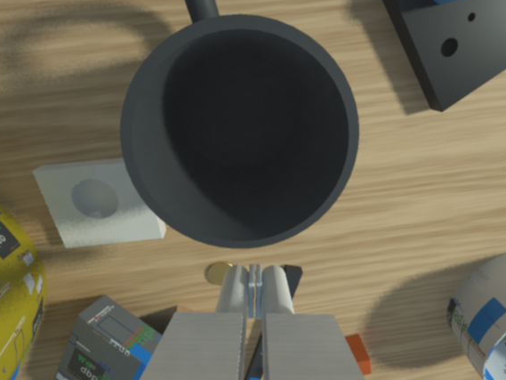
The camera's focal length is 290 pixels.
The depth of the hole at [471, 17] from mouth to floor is 0.3 cm.
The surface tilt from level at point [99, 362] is 23°.
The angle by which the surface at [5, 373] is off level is 87°.
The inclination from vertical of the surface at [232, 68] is 90°.
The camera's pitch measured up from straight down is 25°.
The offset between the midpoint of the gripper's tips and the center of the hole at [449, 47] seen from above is 15.3 cm.
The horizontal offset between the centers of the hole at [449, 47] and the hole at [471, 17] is 1.7 cm.
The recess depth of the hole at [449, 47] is 0.5 cm.
